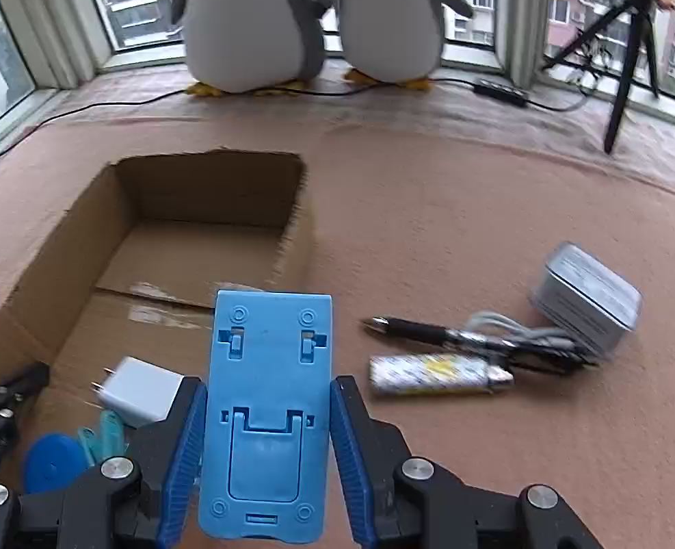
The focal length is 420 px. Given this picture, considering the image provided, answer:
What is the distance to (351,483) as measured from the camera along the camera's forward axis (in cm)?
8.5

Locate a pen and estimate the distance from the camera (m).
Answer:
(415,330), 0.244 m

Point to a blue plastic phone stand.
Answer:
(268, 414)

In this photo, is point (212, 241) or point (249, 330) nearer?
point (249, 330)

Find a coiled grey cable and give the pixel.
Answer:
(528, 333)

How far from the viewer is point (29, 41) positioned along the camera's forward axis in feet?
1.651

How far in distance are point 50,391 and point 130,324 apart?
0.250ft

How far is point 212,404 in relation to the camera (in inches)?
4.55

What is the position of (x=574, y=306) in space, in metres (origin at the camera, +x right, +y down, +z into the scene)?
(0.136, 0.017, 0.213)

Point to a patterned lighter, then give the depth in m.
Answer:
(435,376), 0.225 m

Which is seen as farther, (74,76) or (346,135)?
(74,76)

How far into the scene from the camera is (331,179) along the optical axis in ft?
1.157

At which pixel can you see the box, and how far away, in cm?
(73, 257), 26.3 cm

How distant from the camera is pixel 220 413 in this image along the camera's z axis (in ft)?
0.376

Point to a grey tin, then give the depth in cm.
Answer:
[586,298], 20.7 cm

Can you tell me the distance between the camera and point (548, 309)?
0.226m

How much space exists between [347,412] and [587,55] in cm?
50.2

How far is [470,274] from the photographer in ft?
0.922

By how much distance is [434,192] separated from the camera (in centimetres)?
33.6

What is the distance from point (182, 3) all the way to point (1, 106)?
39.7 cm

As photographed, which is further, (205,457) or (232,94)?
(232,94)

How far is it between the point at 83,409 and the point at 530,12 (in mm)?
576

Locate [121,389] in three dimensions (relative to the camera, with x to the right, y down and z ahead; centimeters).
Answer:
(-11.6, 6.3, 20.2)
